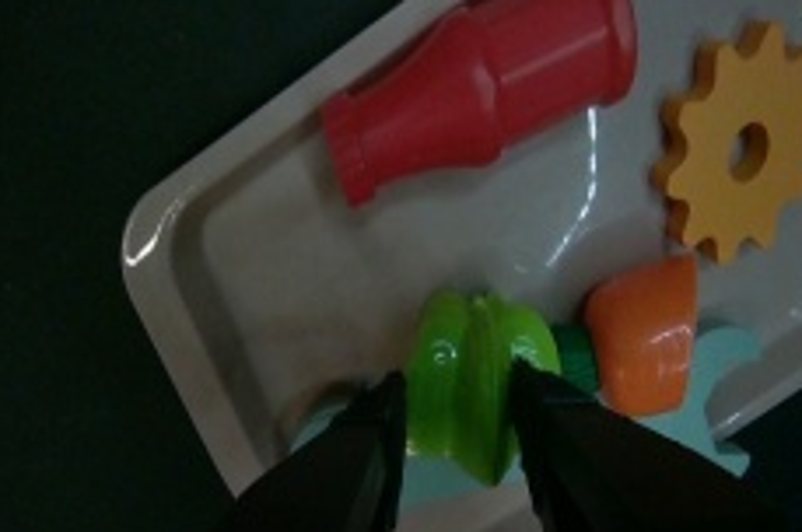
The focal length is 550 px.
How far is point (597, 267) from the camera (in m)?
0.18
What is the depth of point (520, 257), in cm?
17.6
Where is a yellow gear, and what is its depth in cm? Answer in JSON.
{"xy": [744, 134], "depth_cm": 17.4}
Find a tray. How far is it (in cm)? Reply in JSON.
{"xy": [250, 271], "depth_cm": 16.3}
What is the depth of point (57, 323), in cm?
15.6
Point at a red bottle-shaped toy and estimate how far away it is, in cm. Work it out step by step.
Location: (495, 71)
Endpoints: (335, 155), (629, 8)
Span in pixels = sqrt((629 - 335)**2 + (155 - 8)**2) = 329 px
Real span ~ 7.5 cm
Distance = focal length * real span / span in pixels = 550 * 7.5 / 329 = 12.5 cm
